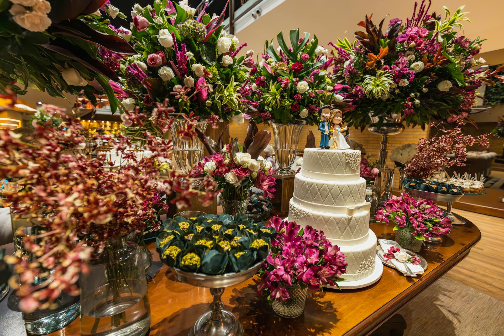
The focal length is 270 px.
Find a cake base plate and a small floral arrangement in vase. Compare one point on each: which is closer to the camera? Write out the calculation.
Cake base plate: at (362, 281), depth ≈ 85.9 cm
Small floral arrangement in vase: at (297, 267), depth ≈ 68.9 cm
Compare the depths: 68.9 < 85.9
Answer: small floral arrangement in vase
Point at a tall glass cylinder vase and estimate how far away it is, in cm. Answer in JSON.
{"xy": [286, 145], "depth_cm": 142.2}
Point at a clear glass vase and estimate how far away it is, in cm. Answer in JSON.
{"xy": [188, 147], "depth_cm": 110.6}
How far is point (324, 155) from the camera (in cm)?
93.4
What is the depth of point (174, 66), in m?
0.95
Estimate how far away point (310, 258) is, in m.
0.71
